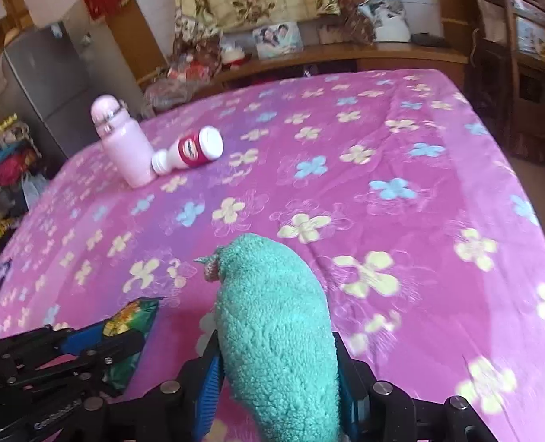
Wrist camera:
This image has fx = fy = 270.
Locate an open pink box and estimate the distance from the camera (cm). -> Open pink box not found
Are the camera and the teal fluffy cloth near (277, 342) separated by more than 10 cm? -> No
